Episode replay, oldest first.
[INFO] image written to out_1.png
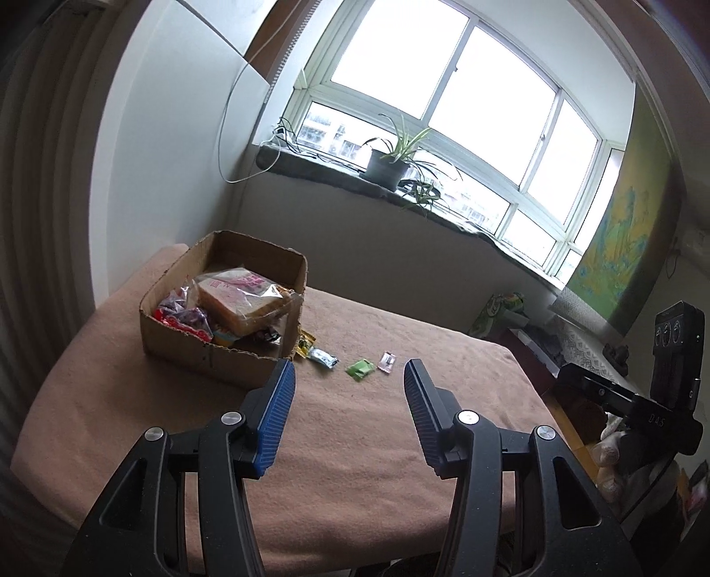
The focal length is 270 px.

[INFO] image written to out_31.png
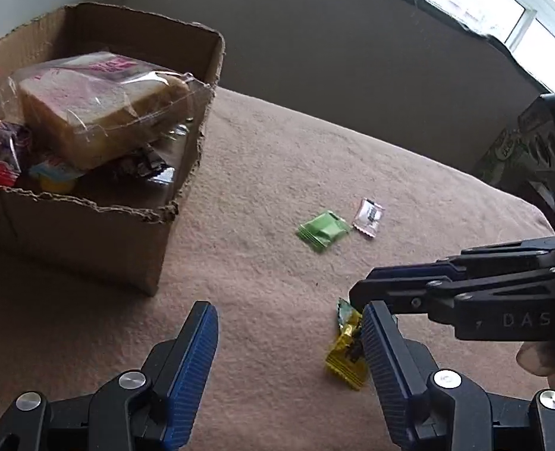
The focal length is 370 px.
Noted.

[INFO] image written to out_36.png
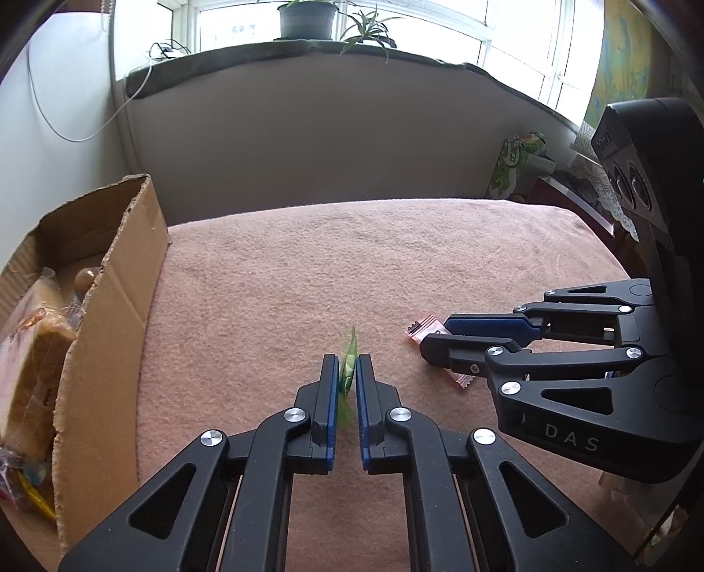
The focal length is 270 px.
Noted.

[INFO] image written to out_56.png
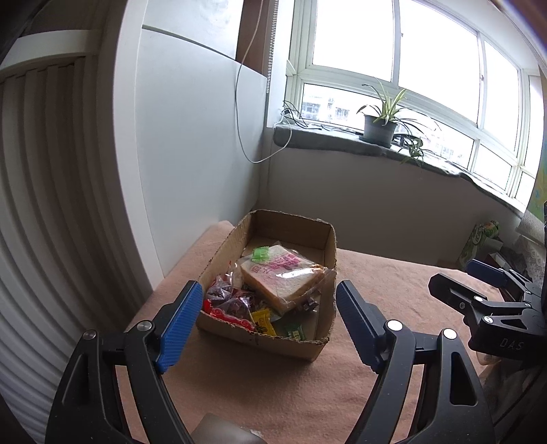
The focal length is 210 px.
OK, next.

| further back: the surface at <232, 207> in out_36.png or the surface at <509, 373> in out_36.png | the surface at <232, 207> in out_36.png |
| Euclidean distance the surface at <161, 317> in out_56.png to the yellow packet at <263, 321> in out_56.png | 18.4 cm |
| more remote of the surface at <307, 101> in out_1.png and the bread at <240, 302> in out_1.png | the surface at <307, 101> in out_1.png |
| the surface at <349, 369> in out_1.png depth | 36.3 cm |
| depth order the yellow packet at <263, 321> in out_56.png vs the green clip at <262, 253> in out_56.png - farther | the green clip |
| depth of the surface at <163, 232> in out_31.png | 14.6 cm |
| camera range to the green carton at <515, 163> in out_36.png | 68.6 cm |
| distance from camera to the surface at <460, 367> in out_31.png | 22.4 cm |
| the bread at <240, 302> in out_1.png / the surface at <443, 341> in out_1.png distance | 41.2 cm |
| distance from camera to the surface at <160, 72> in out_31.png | 20.3 cm |
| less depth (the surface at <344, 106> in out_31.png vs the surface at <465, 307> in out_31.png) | the surface at <465, 307> in out_31.png |
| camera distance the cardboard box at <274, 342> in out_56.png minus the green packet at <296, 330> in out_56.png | -5.5 cm |
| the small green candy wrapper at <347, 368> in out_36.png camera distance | 12.6 cm |
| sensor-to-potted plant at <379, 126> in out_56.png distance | 68.7 cm |
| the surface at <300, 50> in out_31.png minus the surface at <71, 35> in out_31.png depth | 46.1 cm |
